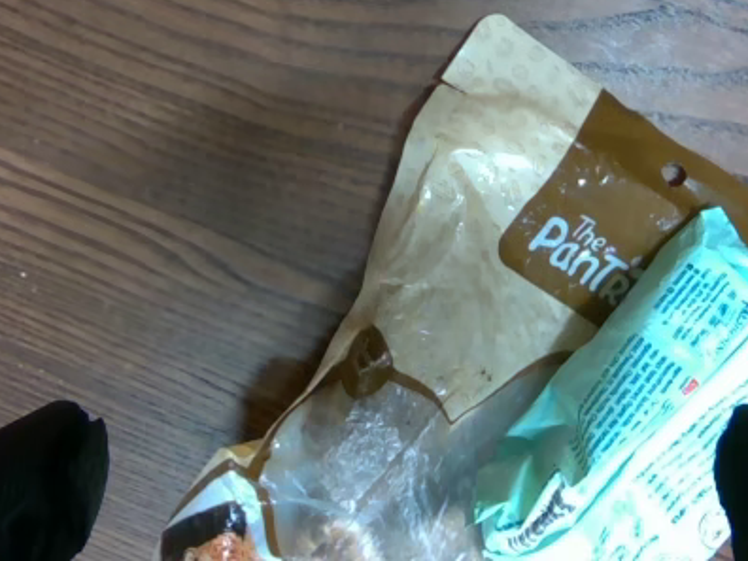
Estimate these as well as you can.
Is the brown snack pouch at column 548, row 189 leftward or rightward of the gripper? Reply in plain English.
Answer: Right.
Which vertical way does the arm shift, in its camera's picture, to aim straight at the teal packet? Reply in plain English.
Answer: Down, in the camera frame.
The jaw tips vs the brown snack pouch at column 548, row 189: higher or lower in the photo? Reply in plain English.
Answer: The jaw tips are lower in the photo.
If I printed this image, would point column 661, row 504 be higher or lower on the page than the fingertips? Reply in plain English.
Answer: Point column 661, row 504 is lower in the image.
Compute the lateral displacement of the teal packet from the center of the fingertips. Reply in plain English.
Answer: 0.059 meters to the right or so.
